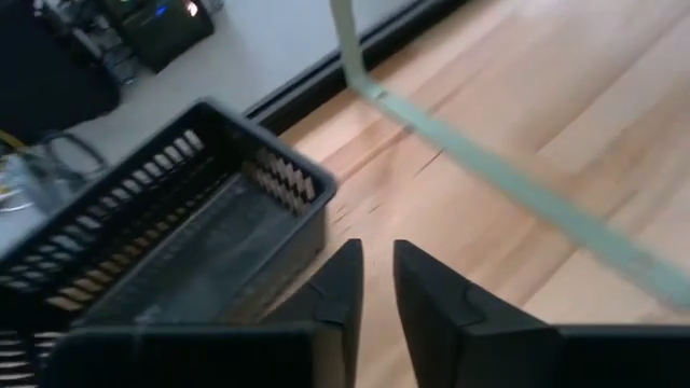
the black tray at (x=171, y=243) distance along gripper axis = 0.10 meters
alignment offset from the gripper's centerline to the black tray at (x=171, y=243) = Left by 0.12 meters, down by 0.05 meters
